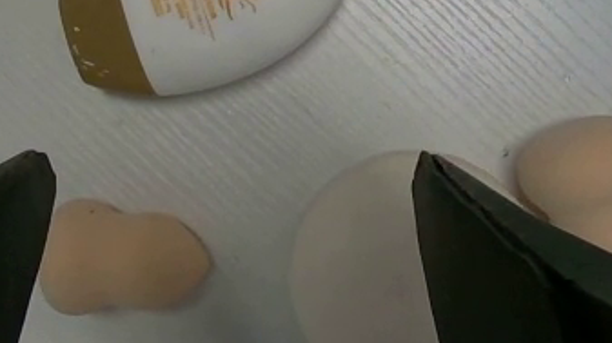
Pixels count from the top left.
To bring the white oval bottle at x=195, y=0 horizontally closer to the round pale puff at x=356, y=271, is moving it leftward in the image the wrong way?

Yes.

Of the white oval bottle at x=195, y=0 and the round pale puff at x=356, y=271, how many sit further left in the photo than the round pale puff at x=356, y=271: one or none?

One.

